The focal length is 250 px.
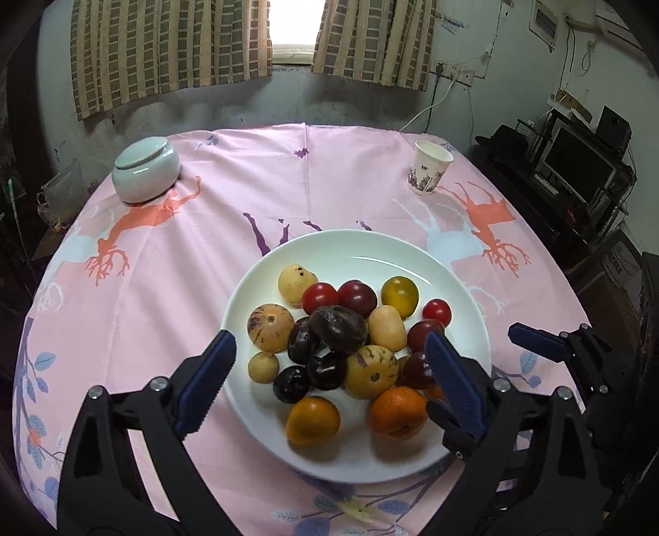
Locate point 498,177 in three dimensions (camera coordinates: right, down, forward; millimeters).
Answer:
(795, -393, 948)

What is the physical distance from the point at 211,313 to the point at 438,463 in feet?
0.87

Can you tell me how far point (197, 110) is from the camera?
812 mm

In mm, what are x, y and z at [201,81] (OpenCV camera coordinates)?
(-429, -604, 606)

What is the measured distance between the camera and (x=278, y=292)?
9.72 inches

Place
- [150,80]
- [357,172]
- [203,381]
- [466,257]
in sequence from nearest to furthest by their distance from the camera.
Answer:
1. [203,381]
2. [466,257]
3. [357,172]
4. [150,80]

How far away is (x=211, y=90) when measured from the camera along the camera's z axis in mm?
772

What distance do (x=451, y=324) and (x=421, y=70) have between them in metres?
0.97

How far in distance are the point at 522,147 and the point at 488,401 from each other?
1320 mm

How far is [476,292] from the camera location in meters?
0.29

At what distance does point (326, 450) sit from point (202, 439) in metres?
0.11

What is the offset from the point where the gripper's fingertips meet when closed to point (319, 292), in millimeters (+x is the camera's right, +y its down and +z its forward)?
(-8, -9, 85)

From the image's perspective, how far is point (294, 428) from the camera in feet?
0.50

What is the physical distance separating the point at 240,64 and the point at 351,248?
0.83m

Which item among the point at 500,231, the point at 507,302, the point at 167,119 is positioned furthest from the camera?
the point at 167,119

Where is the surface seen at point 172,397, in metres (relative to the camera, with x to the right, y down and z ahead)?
(-0.054, 0.046, 0.065)

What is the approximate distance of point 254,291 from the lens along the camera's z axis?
233 millimetres

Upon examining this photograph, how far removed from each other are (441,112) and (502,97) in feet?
1.38

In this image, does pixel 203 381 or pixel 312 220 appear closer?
pixel 203 381

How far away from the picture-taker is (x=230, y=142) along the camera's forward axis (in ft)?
1.57

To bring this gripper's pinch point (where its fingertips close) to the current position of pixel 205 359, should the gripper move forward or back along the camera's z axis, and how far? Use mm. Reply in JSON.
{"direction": "back", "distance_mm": 45}

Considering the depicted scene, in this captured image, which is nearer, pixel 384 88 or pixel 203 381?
pixel 203 381

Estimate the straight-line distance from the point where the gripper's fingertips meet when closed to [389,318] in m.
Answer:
0.09

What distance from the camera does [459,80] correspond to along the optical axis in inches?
33.60

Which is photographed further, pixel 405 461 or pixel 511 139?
pixel 511 139

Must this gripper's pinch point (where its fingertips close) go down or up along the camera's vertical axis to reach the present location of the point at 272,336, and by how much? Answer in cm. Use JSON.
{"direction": "down", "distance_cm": 2.5}

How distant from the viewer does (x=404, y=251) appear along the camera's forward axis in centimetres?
28.6
